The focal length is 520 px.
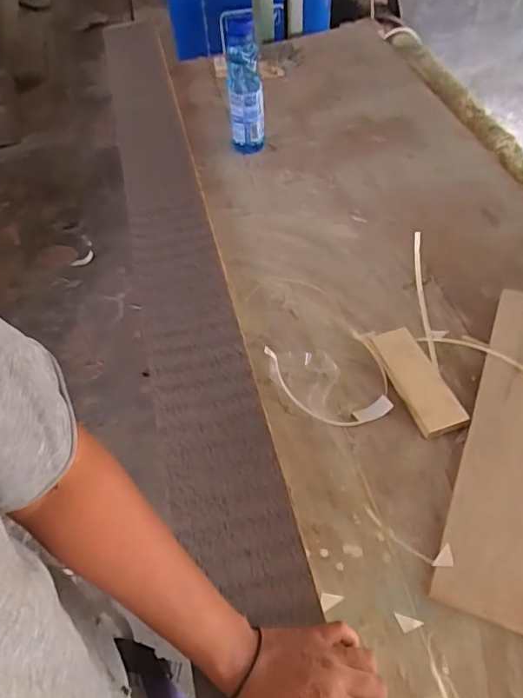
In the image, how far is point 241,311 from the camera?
29.29 inches

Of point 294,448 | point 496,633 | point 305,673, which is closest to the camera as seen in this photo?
point 305,673

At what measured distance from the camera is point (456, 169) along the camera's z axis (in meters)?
0.919

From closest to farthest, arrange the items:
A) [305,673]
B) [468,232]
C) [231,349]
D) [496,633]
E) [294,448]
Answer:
[305,673] < [496,633] < [294,448] < [231,349] < [468,232]

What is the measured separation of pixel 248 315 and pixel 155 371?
0.542ft

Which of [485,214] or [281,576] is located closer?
[281,576]

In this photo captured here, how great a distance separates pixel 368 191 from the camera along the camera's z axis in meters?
0.908

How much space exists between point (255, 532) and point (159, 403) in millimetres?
201

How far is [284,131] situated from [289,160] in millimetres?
96

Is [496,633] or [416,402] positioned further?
[416,402]

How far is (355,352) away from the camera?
0.692m

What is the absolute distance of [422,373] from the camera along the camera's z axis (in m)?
0.640

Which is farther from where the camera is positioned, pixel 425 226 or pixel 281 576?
pixel 425 226

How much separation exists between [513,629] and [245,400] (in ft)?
1.162

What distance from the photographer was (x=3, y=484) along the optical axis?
12.19 inches

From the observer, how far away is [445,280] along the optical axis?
0.760 meters

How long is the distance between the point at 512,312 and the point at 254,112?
57.1 centimetres

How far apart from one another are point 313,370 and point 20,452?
407 mm

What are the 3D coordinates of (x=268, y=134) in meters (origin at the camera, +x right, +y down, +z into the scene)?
(0.011, -0.418, 1.044)

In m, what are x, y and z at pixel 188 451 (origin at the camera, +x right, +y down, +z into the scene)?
(-0.083, 0.117, 0.574)

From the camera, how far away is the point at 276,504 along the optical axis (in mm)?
532

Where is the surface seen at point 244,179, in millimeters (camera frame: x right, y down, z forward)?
(-33, -314, 987)

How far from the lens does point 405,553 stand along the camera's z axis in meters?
0.518
